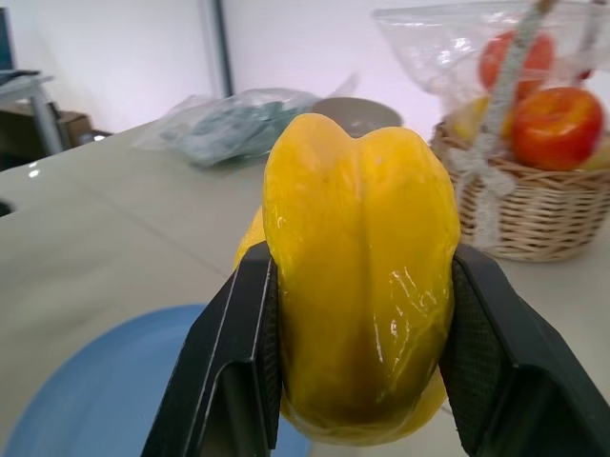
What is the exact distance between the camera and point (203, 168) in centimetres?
60.1

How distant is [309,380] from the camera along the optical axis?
6.9 cm

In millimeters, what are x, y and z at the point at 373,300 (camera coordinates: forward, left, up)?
(69, -13, -13)

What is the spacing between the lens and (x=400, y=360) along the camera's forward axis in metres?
0.07

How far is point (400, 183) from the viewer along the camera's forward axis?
7.8 centimetres

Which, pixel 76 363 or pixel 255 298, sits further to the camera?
pixel 76 363

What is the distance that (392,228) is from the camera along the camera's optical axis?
0.07 metres

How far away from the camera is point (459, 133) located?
37.9 cm

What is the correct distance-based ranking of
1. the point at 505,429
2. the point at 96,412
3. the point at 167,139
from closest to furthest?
1. the point at 505,429
2. the point at 96,412
3. the point at 167,139

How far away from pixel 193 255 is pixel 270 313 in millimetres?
374

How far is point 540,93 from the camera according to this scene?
1.080 feet

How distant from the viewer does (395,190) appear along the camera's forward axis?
0.08 m

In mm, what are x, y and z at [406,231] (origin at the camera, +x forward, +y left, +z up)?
(73, -21, -1)

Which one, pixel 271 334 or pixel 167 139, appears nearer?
pixel 271 334

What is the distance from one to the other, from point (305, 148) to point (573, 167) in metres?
0.35

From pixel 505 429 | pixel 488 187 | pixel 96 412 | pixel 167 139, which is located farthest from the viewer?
pixel 167 139

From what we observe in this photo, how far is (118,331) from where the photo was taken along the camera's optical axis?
1.000 ft

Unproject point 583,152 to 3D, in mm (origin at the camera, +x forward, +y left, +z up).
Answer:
(320, -244, 65)

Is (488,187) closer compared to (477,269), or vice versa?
(477,269)

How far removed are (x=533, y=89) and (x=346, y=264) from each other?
361 mm

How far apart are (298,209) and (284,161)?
0.55 inches

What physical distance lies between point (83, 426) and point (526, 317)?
0.986 feet
